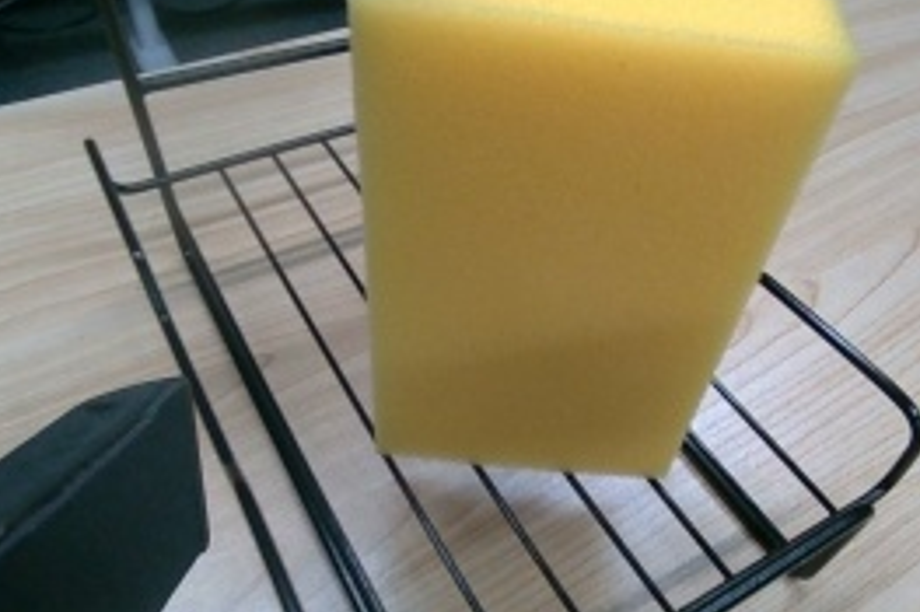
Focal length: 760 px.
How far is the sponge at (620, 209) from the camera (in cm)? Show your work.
Actual size ≈ 6.7 cm
Edges: (365, 209), (788, 209)
Size in pixels = 788 − 365 = 423 px
Distance = focal length × actual size ÷ size in pixels = 760 × 6.7 ÷ 423 = 12.0 cm
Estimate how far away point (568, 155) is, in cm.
11.1
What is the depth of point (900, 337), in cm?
26.6
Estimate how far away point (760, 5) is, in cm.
10.2
